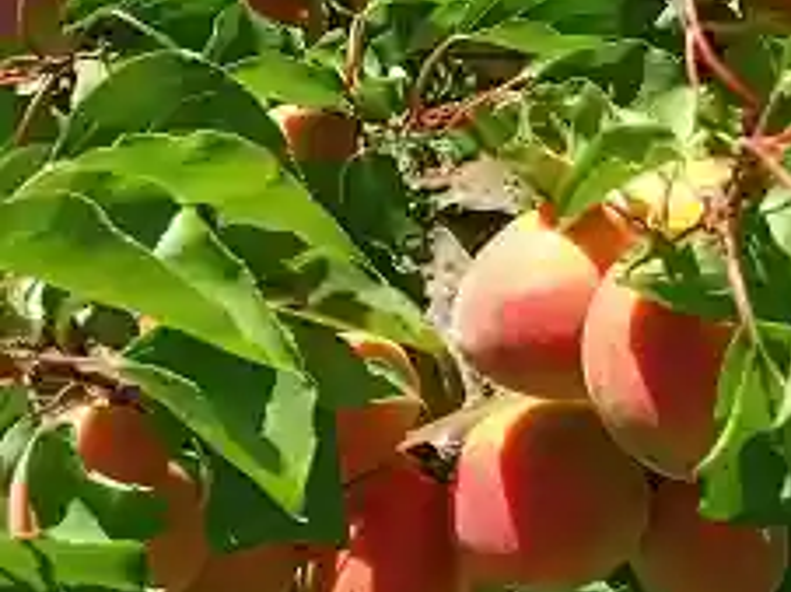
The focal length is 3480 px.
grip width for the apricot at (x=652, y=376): 1.8 in.
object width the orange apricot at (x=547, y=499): 1.7 in.
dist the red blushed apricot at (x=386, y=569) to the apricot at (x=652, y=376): 4.5 in.
